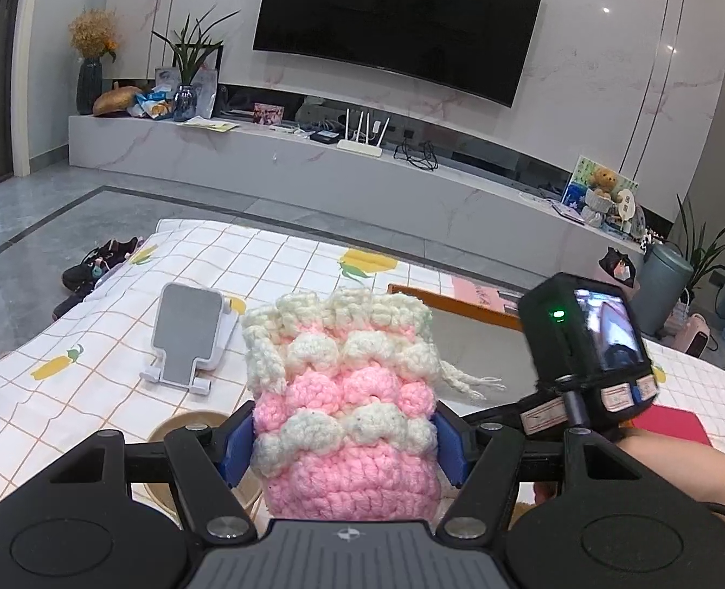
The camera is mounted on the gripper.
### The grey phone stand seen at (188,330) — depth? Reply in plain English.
The grey phone stand seen at (188,330) sits about 33.1 centimeters away.

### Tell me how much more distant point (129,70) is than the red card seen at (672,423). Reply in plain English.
Something like 143.8 centimeters.

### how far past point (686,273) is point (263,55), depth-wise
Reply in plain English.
Just about 26.2 centimeters.

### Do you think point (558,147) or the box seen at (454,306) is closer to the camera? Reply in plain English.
The box seen at (454,306) is nearer.

